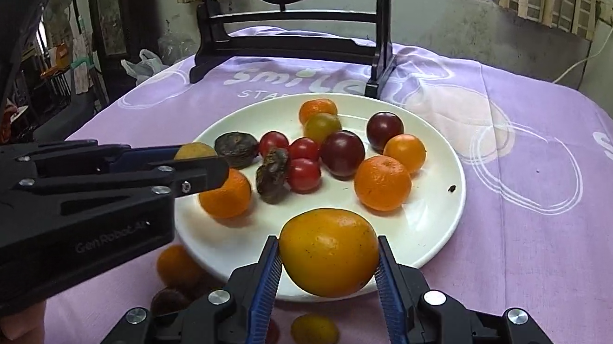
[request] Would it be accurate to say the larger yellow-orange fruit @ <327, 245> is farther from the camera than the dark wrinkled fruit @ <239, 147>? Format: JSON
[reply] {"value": "no"}
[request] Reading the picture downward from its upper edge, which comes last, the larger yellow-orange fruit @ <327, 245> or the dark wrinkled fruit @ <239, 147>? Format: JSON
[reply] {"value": "the larger yellow-orange fruit"}
